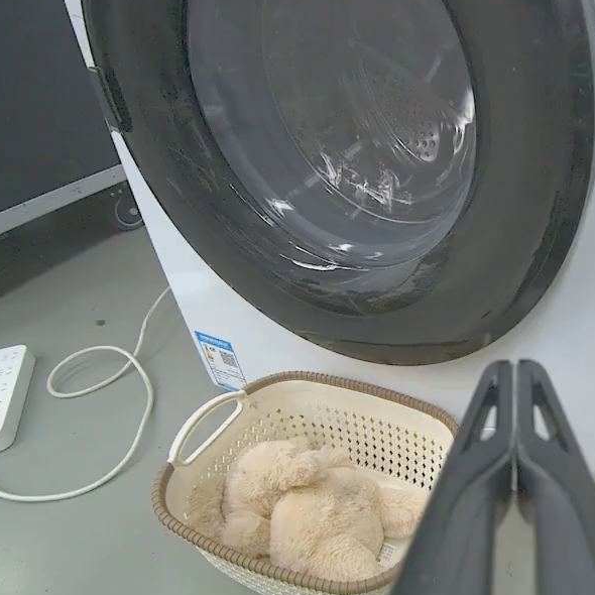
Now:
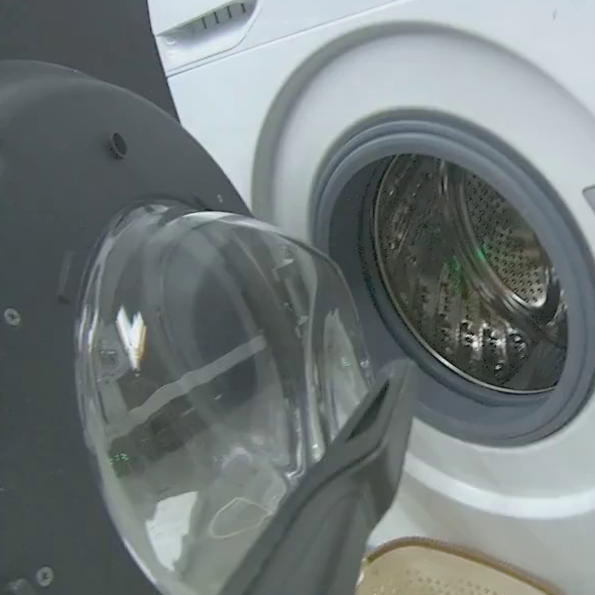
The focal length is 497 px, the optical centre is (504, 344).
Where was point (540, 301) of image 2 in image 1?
[431, 156]
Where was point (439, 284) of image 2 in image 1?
[320, 111]
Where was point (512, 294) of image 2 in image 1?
[400, 143]
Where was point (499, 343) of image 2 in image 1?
[385, 196]
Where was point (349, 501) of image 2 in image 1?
on the gripper
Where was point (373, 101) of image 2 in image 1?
out of view
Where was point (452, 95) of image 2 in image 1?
out of view
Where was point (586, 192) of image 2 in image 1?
out of view
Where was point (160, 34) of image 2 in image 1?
out of view
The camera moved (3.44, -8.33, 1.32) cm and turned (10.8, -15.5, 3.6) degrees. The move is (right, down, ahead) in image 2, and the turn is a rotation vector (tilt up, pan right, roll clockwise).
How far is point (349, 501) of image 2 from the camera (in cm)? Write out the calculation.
In image 1: it moves with the camera, so can't triangulate
Depth ~ 7.7 cm
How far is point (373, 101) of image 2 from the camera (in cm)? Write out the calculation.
In image 1: out of view, so can't triangulate
Depth ~ 40.3 cm
